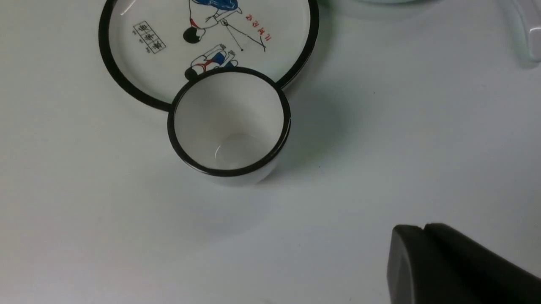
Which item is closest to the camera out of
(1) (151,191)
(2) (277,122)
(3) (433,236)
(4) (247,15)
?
(3) (433,236)

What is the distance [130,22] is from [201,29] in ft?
0.21

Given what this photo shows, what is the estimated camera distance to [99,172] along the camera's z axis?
0.31 m

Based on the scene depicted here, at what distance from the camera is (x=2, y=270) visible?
28.2cm

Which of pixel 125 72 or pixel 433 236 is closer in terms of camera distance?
pixel 433 236

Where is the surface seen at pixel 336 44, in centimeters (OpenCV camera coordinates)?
(5.9, -10.3, 34.8)

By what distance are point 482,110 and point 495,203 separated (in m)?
0.08

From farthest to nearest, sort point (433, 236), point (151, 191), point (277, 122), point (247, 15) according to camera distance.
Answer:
point (247, 15) > point (151, 191) > point (277, 122) > point (433, 236)

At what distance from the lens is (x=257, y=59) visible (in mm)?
334

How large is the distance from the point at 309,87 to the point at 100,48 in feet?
0.59

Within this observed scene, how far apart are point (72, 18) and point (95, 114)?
4.30 inches

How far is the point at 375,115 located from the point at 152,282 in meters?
0.22

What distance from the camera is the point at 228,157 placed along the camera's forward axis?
301mm

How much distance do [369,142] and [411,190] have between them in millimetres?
49

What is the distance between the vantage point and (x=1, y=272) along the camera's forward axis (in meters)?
0.28

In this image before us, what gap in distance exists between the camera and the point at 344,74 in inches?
13.23

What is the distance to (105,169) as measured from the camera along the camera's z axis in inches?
12.13

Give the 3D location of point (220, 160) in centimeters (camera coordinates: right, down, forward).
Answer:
(-4.1, 0.3, 30.0)

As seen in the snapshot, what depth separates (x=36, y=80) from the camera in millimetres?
339

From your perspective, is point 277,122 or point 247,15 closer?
point 277,122

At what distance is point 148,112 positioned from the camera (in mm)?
325

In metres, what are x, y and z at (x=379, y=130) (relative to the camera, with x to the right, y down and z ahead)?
(0.089, -0.022, 0.316)

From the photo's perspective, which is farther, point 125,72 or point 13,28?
point 13,28
